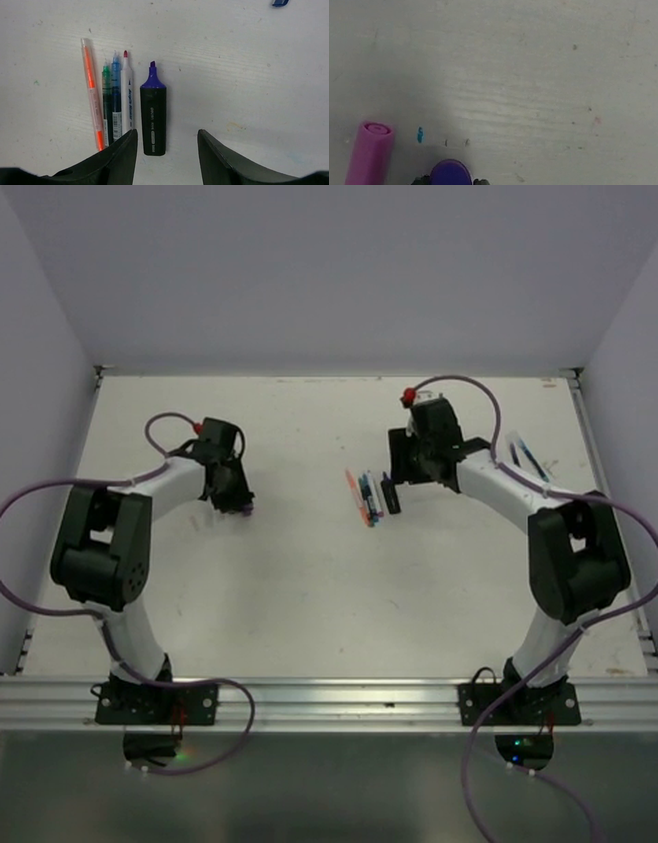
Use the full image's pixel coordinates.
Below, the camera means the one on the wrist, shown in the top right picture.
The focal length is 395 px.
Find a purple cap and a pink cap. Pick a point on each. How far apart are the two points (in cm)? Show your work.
Purple cap: at (450, 182), depth ≈ 13.6 cm
Pink cap: at (368, 165), depth ≈ 13.6 cm
Offset in the image plane ≈ 2.9 cm
Depth offset = 13.6 - 13.6 = 0.0 cm
Distance = sqrt(offset in the image plane^2 + depth offset^2) = sqrt(2.9^2 + 0.0^2) = 2.9 cm
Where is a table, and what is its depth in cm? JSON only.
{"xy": [605, 28], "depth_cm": 14.8}
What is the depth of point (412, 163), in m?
0.15
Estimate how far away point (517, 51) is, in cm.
14.2
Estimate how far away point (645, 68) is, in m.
0.16
